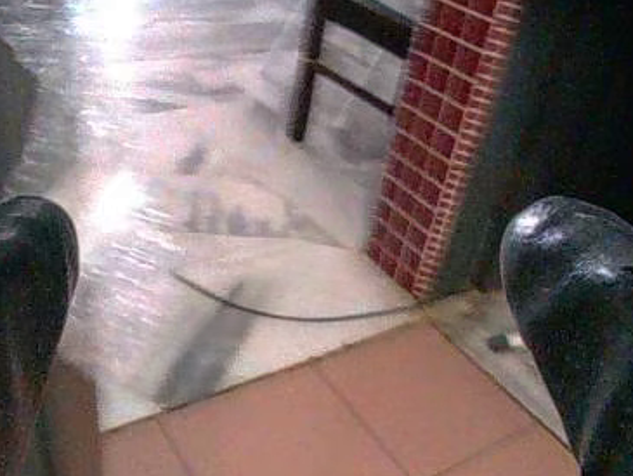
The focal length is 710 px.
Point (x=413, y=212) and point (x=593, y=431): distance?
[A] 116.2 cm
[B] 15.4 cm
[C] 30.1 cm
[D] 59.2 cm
[A]
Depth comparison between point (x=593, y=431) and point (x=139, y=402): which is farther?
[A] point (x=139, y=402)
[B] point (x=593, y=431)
[A]
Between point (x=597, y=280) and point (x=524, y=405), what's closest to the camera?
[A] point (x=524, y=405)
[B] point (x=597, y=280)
[B]
